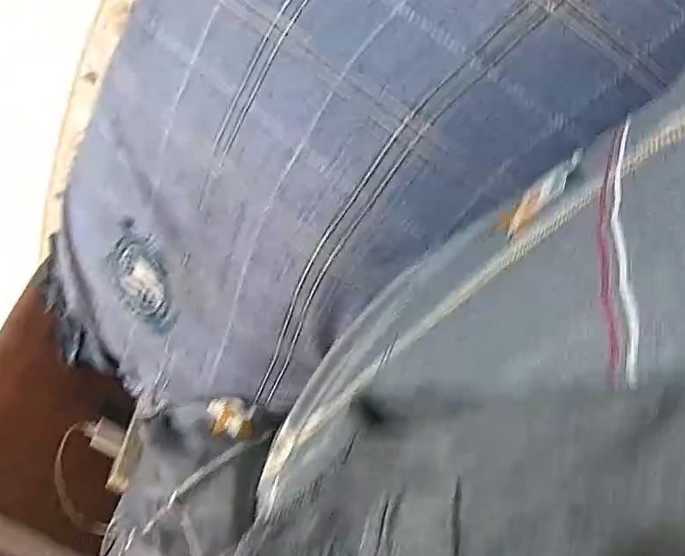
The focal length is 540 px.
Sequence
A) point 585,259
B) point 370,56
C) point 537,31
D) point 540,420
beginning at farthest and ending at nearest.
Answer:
point 370,56 → point 537,31 → point 585,259 → point 540,420

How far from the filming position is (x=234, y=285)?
617mm

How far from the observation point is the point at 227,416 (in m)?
0.712

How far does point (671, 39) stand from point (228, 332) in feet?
1.836

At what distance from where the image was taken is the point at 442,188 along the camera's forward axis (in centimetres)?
46.0

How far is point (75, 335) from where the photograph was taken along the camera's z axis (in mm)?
872

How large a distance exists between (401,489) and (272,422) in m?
0.491

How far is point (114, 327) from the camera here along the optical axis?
0.788 m

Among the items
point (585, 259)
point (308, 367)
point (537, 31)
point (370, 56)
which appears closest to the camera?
point (585, 259)

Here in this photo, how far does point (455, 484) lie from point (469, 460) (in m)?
0.013

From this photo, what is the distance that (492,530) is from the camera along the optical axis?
0.625 ft

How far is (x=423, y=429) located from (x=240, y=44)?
39.3 centimetres

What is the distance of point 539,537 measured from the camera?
0.558ft

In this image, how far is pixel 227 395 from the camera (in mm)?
728

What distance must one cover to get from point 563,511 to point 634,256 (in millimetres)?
120

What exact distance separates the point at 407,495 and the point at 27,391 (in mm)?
857

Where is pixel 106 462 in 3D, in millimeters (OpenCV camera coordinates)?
(-422, 278, 828)

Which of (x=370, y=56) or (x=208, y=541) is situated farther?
(x=208, y=541)

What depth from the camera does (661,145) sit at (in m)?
0.247

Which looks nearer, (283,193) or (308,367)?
(283,193)

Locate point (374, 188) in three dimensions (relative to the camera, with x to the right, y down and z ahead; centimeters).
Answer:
(2.6, -8.1, 48.1)

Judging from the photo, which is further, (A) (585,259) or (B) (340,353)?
(B) (340,353)

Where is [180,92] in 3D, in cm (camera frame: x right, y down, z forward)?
(-17.6, -20.0, 52.7)
